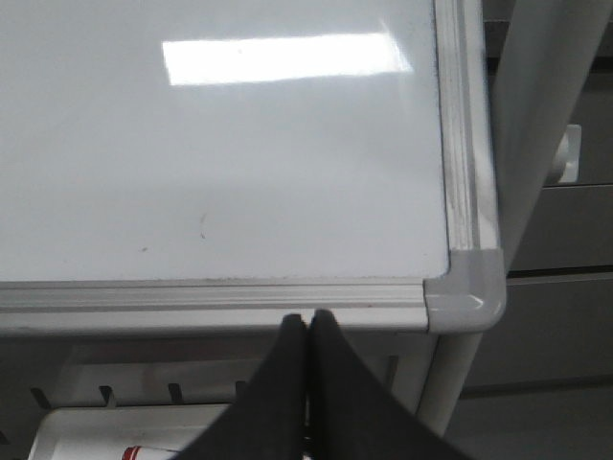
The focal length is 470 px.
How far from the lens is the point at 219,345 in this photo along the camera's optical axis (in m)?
0.191

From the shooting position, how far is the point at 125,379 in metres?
0.289

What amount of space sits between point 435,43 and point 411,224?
3.23 inches

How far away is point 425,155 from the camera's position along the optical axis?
0.198m

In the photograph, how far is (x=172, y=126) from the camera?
0.194 meters

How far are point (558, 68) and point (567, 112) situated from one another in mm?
19

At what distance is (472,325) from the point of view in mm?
184

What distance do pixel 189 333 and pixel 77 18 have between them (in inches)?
5.43

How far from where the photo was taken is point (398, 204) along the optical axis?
19.3 cm

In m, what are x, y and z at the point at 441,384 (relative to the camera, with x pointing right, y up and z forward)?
(0.079, -0.099, 0.285)

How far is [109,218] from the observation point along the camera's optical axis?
186 mm

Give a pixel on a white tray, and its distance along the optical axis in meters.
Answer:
(86, 432), 0.294 meters

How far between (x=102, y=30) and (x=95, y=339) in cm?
12.6

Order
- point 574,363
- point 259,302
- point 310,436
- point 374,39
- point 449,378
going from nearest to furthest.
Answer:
point 310,436
point 259,302
point 374,39
point 449,378
point 574,363

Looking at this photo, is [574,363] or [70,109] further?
[574,363]

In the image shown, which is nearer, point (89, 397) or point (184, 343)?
point (184, 343)

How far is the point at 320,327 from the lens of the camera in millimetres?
103

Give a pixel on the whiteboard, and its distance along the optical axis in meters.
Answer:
(220,163), 0.192 meters

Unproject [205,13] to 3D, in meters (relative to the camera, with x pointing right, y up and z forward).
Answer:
(-0.045, 0.089, 0.203)

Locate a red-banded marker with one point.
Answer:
(143,452)
